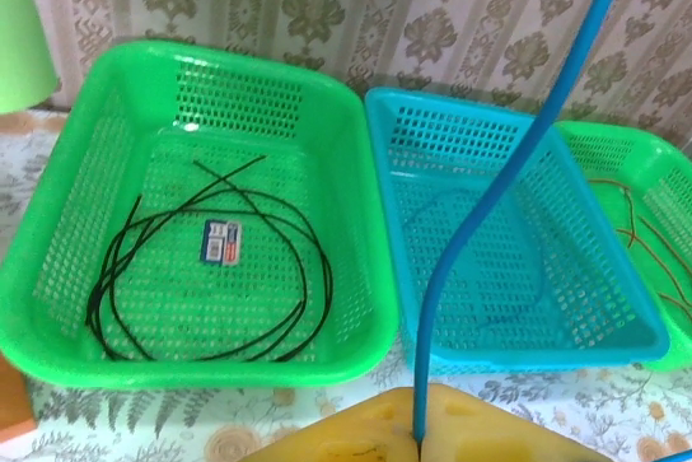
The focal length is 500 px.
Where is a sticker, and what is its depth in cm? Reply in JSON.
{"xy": [221, 234], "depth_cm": 49.2}
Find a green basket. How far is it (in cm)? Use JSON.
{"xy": [162, 107], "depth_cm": 54.1}
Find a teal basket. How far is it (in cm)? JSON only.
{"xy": [543, 292], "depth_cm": 59.0}
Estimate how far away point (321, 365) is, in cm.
34.1
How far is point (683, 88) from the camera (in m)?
0.771
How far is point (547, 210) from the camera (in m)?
0.623
